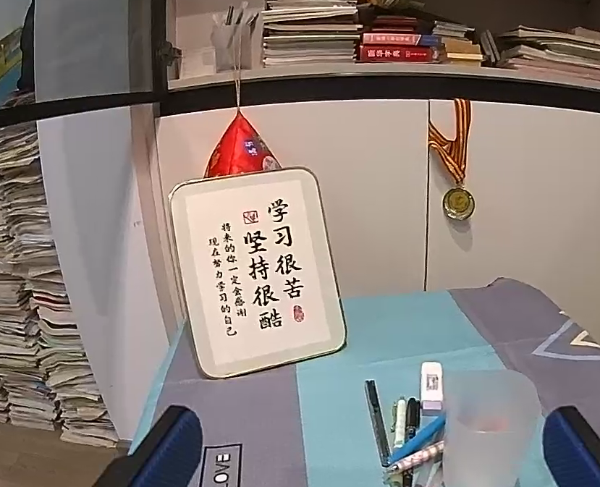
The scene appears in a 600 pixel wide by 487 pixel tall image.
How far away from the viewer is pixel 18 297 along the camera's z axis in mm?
1007

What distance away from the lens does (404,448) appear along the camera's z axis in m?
0.358

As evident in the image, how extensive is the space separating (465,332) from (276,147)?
469mm

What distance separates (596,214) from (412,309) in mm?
507

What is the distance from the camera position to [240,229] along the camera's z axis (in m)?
0.545

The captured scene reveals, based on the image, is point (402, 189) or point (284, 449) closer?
point (284, 449)

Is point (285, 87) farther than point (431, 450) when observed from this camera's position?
Yes

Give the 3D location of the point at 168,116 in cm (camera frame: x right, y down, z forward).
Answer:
(-25.6, -24.3, 80.4)

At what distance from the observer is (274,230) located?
55.5 centimetres

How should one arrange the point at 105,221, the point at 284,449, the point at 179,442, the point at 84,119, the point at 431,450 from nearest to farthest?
the point at 179,442 → the point at 431,450 → the point at 284,449 → the point at 84,119 → the point at 105,221

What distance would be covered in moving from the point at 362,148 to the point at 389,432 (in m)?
0.537

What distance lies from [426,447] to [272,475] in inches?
5.75

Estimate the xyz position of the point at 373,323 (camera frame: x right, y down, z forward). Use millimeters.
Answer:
(104, 113, 617)

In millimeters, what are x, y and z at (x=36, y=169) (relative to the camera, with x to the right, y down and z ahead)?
(-603, -177, 870)

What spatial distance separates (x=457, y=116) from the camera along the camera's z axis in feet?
2.500

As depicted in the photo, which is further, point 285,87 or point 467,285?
point 467,285

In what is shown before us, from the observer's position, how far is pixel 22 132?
0.852 meters

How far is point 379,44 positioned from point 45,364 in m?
1.136

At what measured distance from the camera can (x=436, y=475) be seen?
13.33 inches

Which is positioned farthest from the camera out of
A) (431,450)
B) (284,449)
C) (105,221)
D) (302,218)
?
(105,221)

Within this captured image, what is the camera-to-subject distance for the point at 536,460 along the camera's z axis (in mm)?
331

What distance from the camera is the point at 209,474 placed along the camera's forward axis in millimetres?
367

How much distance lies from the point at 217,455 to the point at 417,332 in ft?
1.055
